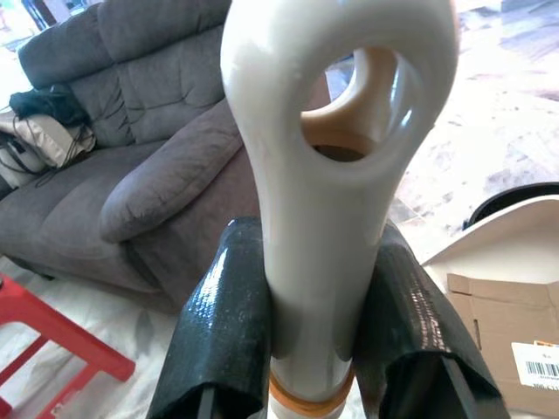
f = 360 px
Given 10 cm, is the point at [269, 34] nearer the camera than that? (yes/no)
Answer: Yes
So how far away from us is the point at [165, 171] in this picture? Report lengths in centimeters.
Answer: 82.0
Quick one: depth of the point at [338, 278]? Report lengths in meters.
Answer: 0.062
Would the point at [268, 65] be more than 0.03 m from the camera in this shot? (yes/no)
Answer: Yes
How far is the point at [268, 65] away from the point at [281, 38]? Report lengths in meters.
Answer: 0.006
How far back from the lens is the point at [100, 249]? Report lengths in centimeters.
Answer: 95.6
